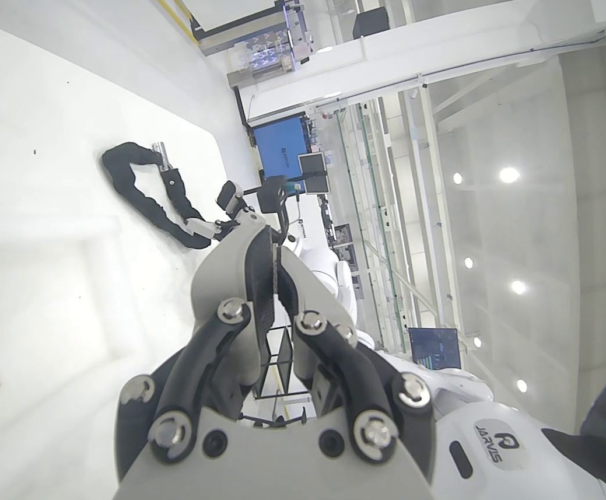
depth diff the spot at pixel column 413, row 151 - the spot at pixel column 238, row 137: 1.1 meters
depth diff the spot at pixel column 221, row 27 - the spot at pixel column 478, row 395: 2.4 meters
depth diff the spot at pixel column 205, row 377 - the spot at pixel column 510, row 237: -4.5 meters
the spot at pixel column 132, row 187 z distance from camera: 0.3 meters
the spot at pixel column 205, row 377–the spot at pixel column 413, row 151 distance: 5.7 meters
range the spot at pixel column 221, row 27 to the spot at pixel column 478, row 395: 3.9 meters
